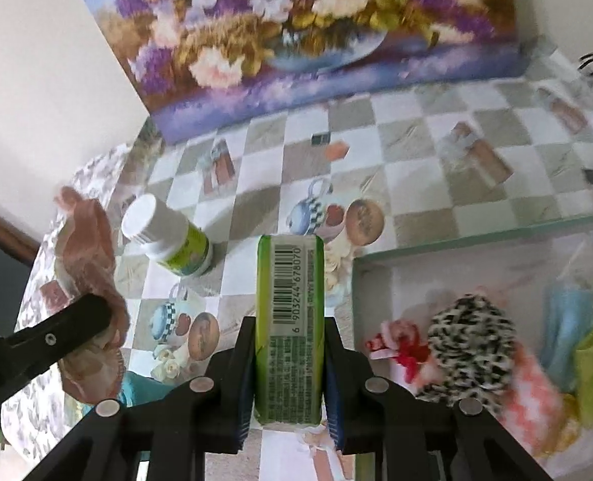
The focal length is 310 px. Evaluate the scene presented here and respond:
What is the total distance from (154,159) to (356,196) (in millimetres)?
384

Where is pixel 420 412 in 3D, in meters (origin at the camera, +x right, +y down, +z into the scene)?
(0.032, 0.044, 0.066)

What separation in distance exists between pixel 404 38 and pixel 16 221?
1.602m

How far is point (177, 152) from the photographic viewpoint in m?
0.493

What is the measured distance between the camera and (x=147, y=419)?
66mm

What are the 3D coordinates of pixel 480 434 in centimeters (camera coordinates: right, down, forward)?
(4.5, 4.7, 5.5)

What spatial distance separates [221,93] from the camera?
430mm

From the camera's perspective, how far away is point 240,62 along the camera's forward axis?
390 millimetres

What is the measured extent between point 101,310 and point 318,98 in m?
0.402

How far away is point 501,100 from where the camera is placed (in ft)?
1.035

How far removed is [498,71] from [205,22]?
16.61 inches

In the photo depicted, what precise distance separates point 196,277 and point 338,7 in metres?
0.384

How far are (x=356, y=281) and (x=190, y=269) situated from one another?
17.9 cm

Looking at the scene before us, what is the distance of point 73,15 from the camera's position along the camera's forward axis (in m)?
0.352

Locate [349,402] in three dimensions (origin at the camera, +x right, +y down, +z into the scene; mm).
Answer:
(15, 43, 75)

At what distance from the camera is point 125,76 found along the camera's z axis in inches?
18.99

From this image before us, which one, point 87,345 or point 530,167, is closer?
point 87,345

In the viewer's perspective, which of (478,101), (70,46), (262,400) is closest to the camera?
(262,400)

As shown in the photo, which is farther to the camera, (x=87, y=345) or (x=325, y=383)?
(x=87, y=345)

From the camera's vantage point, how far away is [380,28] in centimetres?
32.9

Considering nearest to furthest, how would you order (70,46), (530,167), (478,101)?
1. (530,167)
2. (478,101)
3. (70,46)

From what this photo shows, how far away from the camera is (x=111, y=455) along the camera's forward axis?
47 mm

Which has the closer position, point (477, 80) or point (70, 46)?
point (477, 80)
